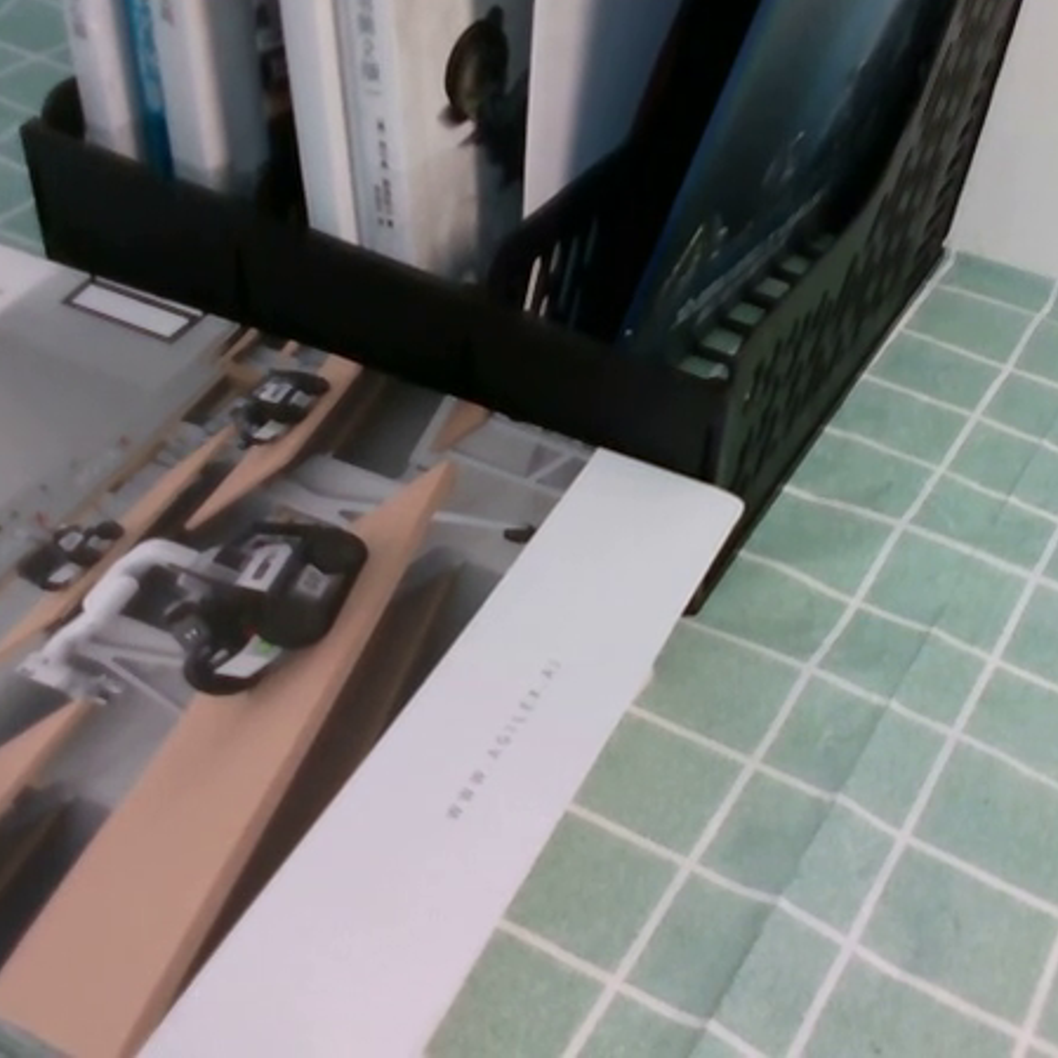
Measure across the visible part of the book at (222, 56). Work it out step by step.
Actual size: about 3.0 cm
Edge pixels: (161, 64), (257, 52)
Size in the image = sqrt((257 - 161)^2 + (64 - 52)^2) = 97 px
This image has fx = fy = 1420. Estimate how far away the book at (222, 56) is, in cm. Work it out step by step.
Depth = focal length * actual size / size in the image = 1420 * 3.0 / 97 = 43.9 cm
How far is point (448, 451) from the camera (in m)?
0.419
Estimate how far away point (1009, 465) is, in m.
0.514
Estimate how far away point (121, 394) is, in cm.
42.9
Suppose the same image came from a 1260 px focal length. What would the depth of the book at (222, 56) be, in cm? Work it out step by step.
Depth = focal length * actual size / size in the image = 1260 * 3.0 / 97 = 39.0 cm
